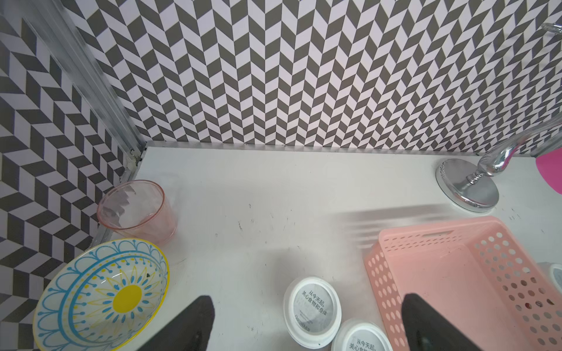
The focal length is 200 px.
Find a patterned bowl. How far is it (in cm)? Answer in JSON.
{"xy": [102, 299], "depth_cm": 25.2}
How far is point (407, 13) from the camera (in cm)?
32.5
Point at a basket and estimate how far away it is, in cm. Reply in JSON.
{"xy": [463, 263], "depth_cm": 38.2}
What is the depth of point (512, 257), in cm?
33.7
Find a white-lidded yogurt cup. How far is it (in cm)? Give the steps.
Pixel: (311, 301)
Edge pixels: (284, 317), (340, 308)
Apparent span = sqrt((340 - 284)^2 + (317 - 308)^2) = 57 px
True span: about 6.8 cm
Distance from the camera = focal length * true span / apparent span = 200 * 6.8 / 57 = 23.9 cm
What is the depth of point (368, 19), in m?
0.33
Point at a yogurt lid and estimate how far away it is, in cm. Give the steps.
Pixel: (360, 335)
Edge pixels: (336, 334), (385, 334)
Apparent span = 385 - 336 = 49 px
True span: about 5.6 cm
Distance from the camera = focal length * true span / apparent span = 200 * 5.6 / 49 = 22.9 cm
